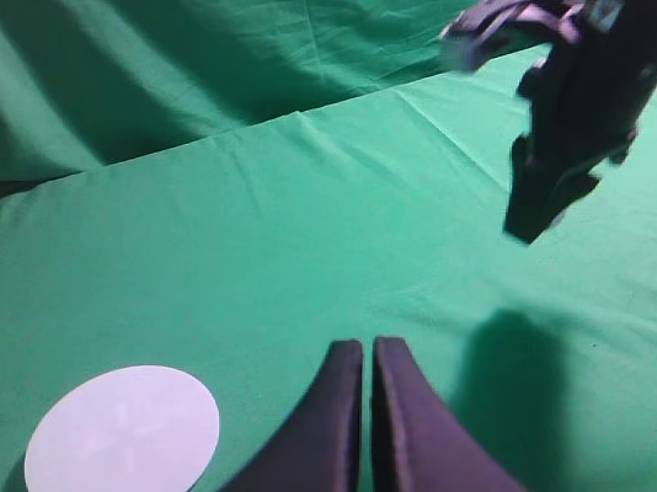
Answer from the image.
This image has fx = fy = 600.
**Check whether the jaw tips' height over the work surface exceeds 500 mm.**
No

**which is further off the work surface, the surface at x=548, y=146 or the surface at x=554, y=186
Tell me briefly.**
The one that's higher is the surface at x=548, y=146.

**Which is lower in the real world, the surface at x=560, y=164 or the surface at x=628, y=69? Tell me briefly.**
The one that's lower is the surface at x=560, y=164.

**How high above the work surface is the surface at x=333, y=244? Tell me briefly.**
Relative to the work surface, the height of the surface at x=333, y=244 is 0 mm.

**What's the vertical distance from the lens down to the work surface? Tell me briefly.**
The camera is 330 mm above the work surface.

